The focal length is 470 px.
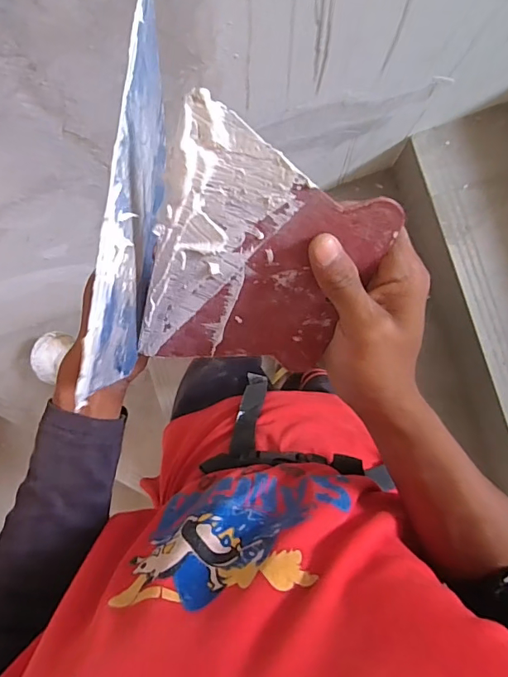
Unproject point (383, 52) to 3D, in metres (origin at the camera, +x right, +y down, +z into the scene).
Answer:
(0.169, -0.374, 0.612)

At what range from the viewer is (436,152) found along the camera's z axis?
3.138 feet

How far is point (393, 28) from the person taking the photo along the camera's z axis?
1.846 ft

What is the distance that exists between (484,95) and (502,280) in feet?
1.157

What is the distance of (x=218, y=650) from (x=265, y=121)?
668 millimetres

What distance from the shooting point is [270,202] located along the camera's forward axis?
0.778 ft

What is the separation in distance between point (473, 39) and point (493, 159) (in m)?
0.397

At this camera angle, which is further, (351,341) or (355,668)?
(351,341)

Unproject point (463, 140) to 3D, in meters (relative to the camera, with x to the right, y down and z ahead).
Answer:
(0.430, -0.407, 0.960)

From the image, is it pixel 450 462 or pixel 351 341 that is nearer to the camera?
pixel 351 341

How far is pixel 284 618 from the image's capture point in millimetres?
218

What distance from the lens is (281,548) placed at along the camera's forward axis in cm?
26.1

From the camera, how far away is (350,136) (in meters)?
0.855

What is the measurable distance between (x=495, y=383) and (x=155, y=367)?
3.219 ft

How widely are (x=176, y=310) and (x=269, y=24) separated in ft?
1.206

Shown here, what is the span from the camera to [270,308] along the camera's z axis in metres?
0.289

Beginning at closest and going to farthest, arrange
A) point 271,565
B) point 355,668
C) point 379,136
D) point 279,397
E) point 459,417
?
point 355,668, point 271,565, point 279,397, point 379,136, point 459,417

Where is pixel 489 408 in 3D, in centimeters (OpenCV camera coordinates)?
(49.5, 14.7, 98.4)

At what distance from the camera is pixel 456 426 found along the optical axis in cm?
111.0

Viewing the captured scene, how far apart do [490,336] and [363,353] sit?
824 mm

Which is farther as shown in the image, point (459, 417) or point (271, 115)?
point (459, 417)

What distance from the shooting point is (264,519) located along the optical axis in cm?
30.9

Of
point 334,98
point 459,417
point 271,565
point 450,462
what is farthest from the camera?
point 459,417
